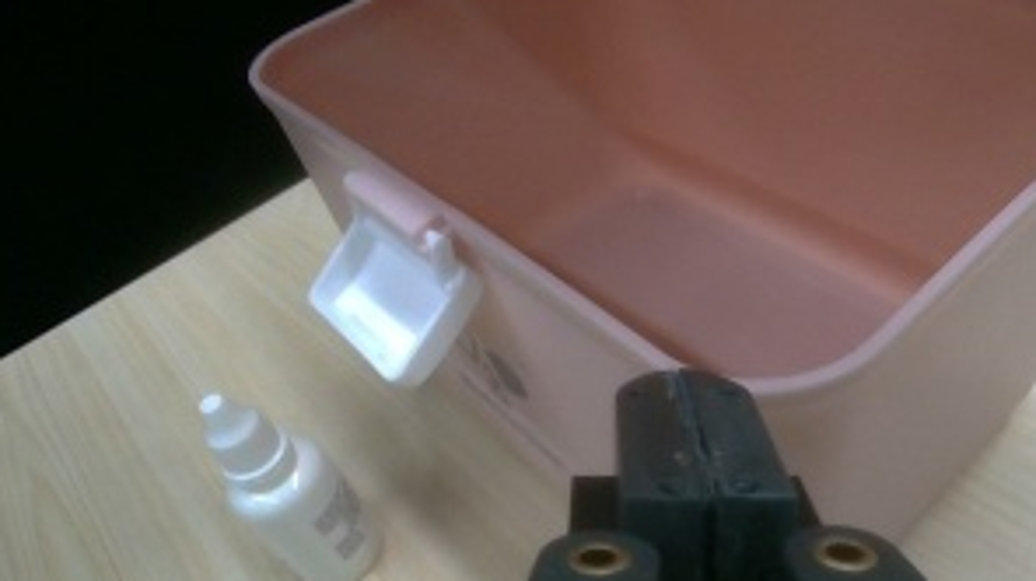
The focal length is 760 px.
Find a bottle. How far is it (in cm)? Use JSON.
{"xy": [292, 495], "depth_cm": 22.0}
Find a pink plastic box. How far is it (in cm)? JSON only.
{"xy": [754, 169], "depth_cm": 31.5}
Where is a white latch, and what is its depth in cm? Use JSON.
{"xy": [393, 292], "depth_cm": 18.3}
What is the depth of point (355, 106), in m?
0.263
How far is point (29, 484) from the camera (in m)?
0.309
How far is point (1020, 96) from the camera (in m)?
0.215
